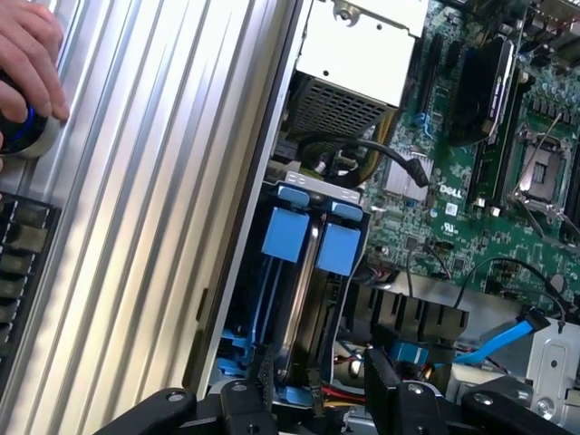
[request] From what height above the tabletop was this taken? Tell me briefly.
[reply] The lens's height over the tabletop is 13.9 inches.
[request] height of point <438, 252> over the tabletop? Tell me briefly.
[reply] Relative to the tabletop, the height of point <438, 252> is 0.8 inches.
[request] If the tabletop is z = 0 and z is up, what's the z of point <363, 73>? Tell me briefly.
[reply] Relative to the tabletop, the height of point <363, 73> is 6.7 inches.
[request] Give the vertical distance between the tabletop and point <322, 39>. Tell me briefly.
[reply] Point <322, 39> is 6.7 inches above the tabletop.
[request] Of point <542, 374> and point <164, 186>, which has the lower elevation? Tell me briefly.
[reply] Of point <542, 374> and point <164, 186>, point <164, 186> is lower.
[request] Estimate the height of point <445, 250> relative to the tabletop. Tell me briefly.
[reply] Measured up from the tabletop, point <445, 250> is at 0.8 inches.
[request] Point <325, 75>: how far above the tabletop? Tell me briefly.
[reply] Point <325, 75> is 6.7 inches above the tabletop.
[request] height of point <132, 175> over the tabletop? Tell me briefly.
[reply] Measured up from the tabletop, point <132, 175> is at 0.0 inches.
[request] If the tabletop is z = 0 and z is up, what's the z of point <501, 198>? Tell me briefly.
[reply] Measured up from the tabletop, point <501, 198> is at 0.9 inches.
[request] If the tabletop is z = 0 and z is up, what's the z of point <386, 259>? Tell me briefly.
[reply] Point <386, 259> is 0.8 inches above the tabletop.
